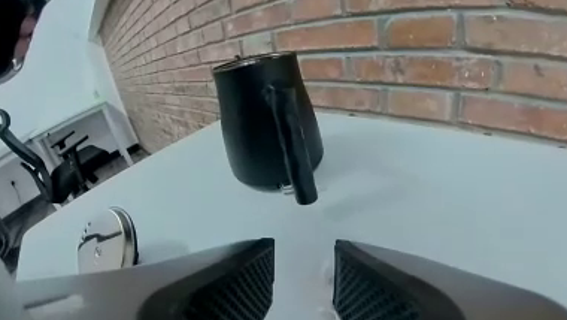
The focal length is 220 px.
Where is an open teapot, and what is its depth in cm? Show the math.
Pixel: (266, 141)
Edges: (256, 56), (282, 190)
Apparent span = sqrt((282 - 256)^2 + (190 - 56)^2) = 136 px
Real span: about 15.0 cm
Depth = focal length * real span / apparent span = 220 * 15.0 / 136 = 24.3 cm
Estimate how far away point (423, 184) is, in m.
0.233
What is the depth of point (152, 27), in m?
0.820
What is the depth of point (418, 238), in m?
0.175
